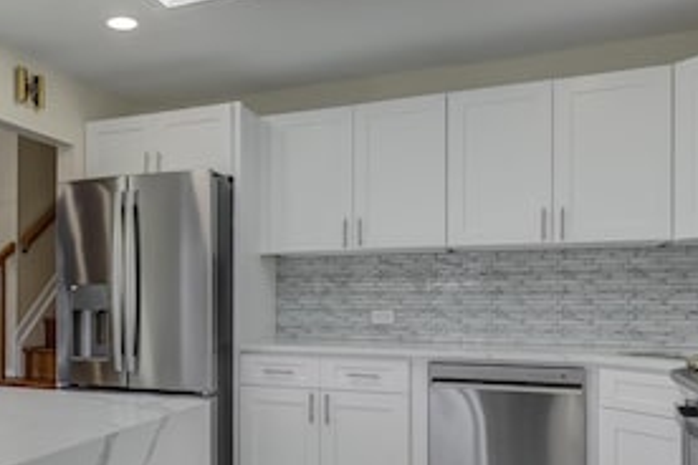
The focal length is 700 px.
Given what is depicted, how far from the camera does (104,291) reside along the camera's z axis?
341 centimetres

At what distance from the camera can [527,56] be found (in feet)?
13.1

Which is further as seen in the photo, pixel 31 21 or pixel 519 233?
pixel 519 233

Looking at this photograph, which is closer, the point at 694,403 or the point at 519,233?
the point at 694,403

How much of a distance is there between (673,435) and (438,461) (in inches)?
36.1

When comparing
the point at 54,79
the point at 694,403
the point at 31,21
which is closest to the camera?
the point at 694,403

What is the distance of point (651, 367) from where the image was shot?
3.01 m

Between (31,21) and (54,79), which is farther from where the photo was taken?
(54,79)

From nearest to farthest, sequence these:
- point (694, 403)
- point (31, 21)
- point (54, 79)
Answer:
point (694, 403) < point (31, 21) < point (54, 79)

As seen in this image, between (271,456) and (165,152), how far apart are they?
1.70 meters

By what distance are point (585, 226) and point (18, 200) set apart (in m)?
3.90

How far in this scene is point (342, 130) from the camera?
3.90 metres

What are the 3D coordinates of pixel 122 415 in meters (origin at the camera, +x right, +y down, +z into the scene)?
(-0.45, 0.36, 1.31)

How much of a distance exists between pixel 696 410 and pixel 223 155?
2316mm

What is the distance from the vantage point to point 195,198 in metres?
3.39

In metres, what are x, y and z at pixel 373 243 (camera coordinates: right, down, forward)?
(0.09, 0.07, 3.78)

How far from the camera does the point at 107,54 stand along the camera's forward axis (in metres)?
3.49

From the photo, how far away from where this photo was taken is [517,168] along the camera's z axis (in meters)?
3.67

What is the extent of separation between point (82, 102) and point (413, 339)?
2.27 metres

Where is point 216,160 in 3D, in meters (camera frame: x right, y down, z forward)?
(-0.71, -0.37, 3.65)

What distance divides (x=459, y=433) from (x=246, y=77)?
2.21 metres

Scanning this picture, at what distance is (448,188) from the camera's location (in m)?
3.73

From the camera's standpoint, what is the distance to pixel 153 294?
336cm
